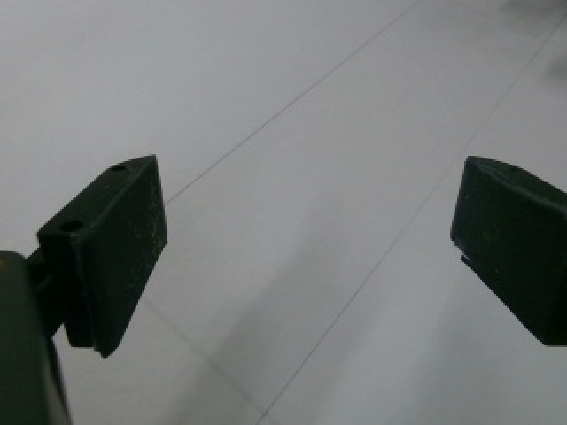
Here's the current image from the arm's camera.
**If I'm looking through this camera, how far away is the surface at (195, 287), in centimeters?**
15.6 centimeters

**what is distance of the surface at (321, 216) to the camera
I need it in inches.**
7.0 inches

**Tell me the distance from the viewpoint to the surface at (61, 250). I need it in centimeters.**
7.0 centimeters

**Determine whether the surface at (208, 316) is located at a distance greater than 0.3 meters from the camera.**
no

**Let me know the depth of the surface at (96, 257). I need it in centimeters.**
7.2 centimeters

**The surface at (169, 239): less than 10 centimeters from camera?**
no

